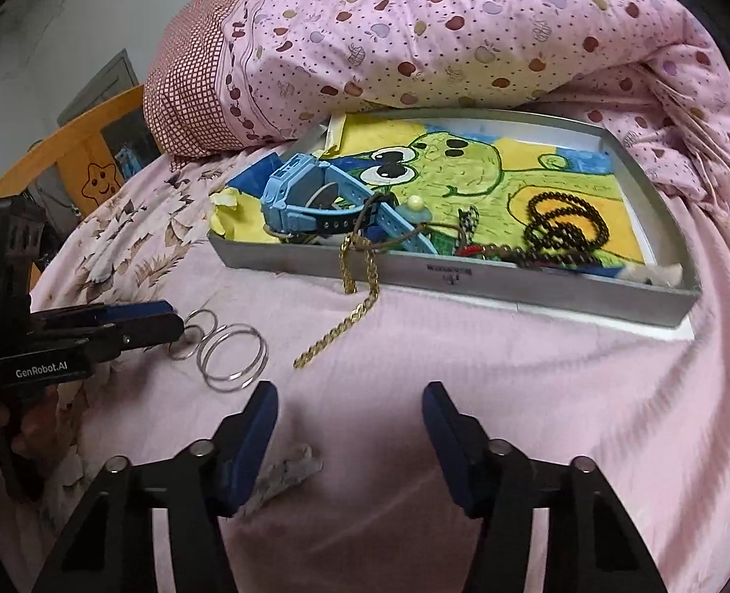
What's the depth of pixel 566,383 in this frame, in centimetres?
12 centimetres.

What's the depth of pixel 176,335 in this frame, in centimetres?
16 centimetres.

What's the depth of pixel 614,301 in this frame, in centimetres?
13 centimetres.

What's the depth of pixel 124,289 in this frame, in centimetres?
24 centimetres.

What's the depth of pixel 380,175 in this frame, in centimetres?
28 centimetres.

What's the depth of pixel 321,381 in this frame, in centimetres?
15 centimetres.

